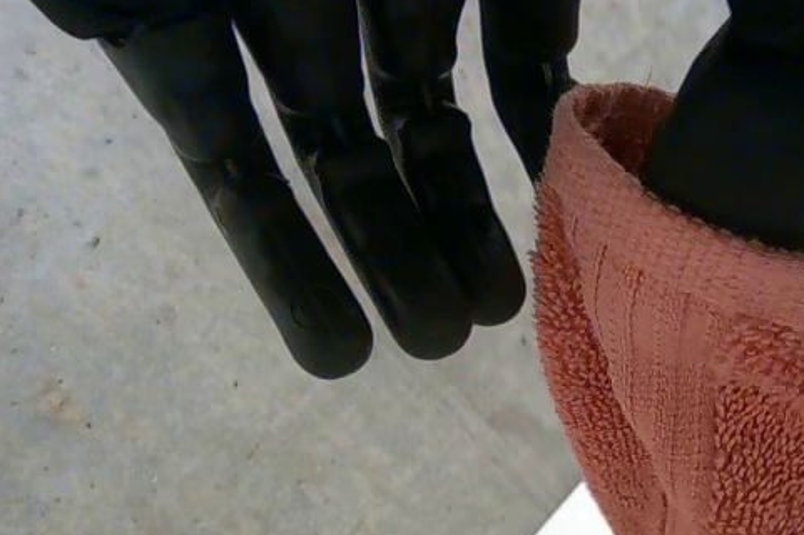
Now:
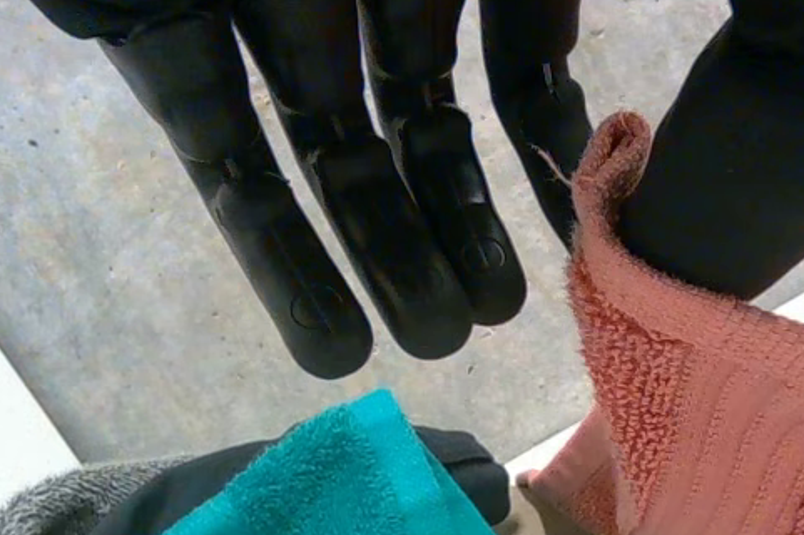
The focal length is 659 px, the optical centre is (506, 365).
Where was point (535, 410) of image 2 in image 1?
out of view
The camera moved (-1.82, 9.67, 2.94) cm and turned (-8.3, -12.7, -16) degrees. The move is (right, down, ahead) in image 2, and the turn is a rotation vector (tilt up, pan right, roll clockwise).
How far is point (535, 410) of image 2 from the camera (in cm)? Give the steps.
Match in image 1: out of view, so can't triangulate
Depth by eye ≈ 65.4 cm
